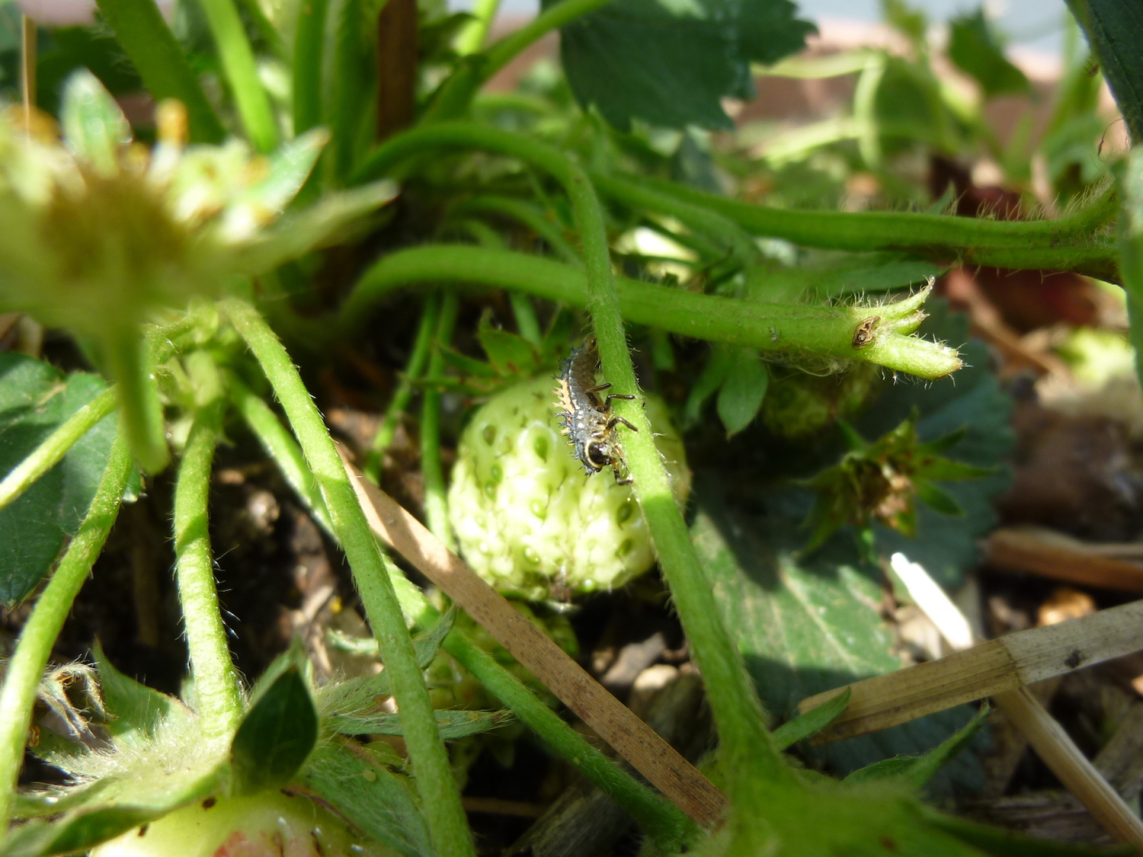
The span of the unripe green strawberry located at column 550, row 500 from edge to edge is 19 millimetres.
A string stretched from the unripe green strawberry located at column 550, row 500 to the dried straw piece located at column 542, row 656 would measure 14 millimetres.
